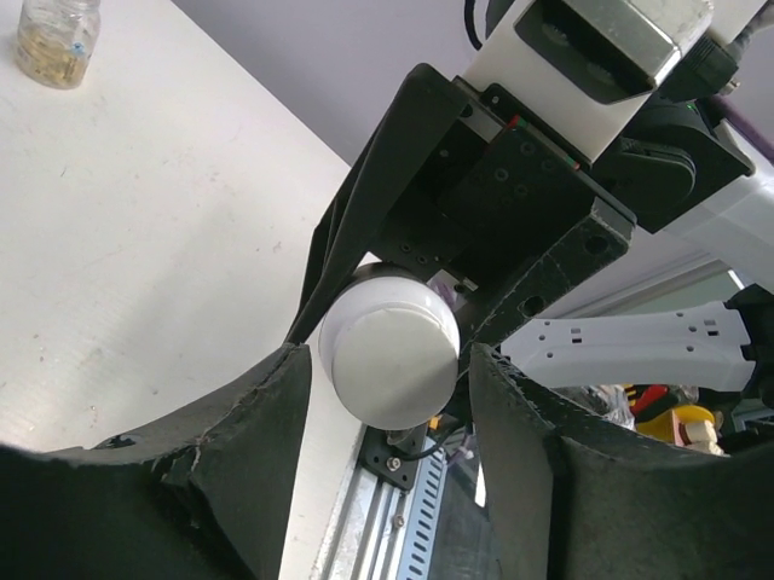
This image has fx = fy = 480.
The side-to-side move that centers the gripper on the vial is 26.8 cm to the left.
The vial has a depth from the camera of 37.5 cm.
